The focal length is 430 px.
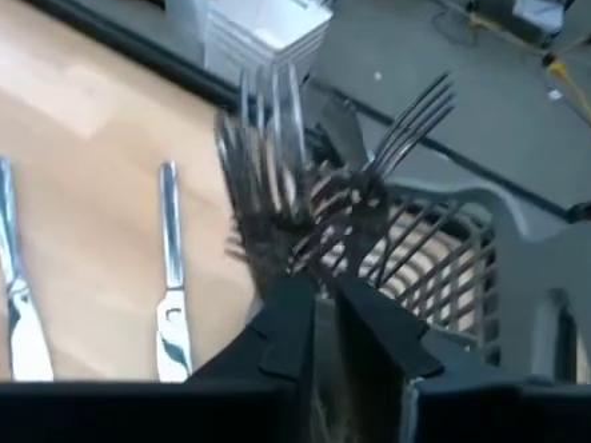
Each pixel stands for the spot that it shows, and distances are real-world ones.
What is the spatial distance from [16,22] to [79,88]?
0.105 m

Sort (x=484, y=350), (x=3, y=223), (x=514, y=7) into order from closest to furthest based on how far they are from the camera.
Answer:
(x=484, y=350), (x=3, y=223), (x=514, y=7)

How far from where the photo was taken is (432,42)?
230.7 centimetres

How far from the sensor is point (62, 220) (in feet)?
0.994

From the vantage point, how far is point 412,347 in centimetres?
6.7

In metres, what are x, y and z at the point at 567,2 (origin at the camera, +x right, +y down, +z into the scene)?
(1.655, -1.334, 2.633)

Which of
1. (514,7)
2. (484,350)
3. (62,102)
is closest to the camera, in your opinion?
(484,350)

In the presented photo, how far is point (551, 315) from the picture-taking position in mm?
147

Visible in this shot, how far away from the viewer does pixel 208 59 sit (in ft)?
5.059

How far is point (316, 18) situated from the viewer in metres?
1.559

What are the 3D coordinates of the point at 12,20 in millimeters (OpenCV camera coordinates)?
(-266, -189, 398)

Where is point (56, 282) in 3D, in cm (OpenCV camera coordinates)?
(-15.5, 3.9, 27.9)

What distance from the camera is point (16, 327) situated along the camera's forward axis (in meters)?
0.257

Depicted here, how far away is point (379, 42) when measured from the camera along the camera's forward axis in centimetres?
217.0

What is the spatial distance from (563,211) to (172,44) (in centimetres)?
172.5

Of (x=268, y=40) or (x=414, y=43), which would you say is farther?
(x=414, y=43)

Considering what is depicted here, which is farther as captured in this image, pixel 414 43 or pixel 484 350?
pixel 414 43

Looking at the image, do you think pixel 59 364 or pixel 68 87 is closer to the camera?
pixel 59 364

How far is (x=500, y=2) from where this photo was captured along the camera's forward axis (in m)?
2.571

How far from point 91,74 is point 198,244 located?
0.657ft

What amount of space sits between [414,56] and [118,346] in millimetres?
2233

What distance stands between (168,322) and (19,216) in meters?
0.129

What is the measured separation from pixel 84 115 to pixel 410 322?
0.362m
